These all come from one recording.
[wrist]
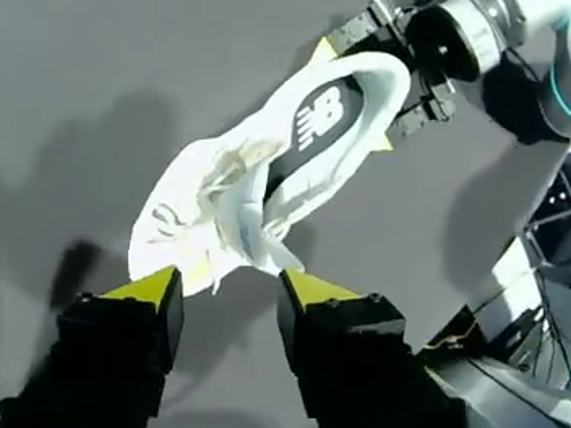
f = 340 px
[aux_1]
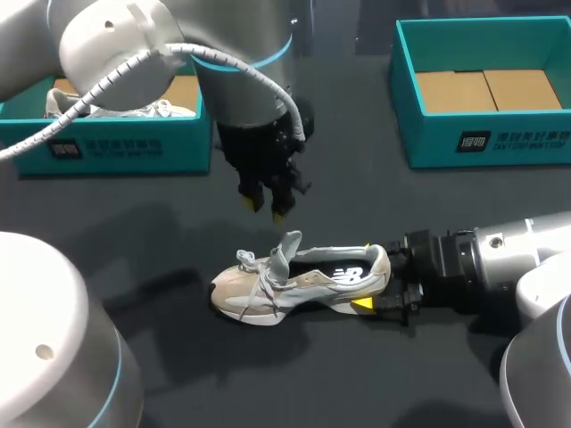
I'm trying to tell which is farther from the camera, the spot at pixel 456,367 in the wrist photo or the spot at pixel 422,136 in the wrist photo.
The spot at pixel 456,367 in the wrist photo

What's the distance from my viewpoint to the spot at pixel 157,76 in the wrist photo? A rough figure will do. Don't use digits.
Thirty centimetres

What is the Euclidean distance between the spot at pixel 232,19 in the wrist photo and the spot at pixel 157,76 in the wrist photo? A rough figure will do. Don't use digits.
Ten centimetres

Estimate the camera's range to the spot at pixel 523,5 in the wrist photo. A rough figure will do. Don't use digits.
Twenty centimetres

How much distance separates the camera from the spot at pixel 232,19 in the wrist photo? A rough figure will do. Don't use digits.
Thirty centimetres

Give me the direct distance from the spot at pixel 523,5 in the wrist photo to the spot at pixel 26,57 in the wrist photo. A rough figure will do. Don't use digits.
Forty-nine centimetres

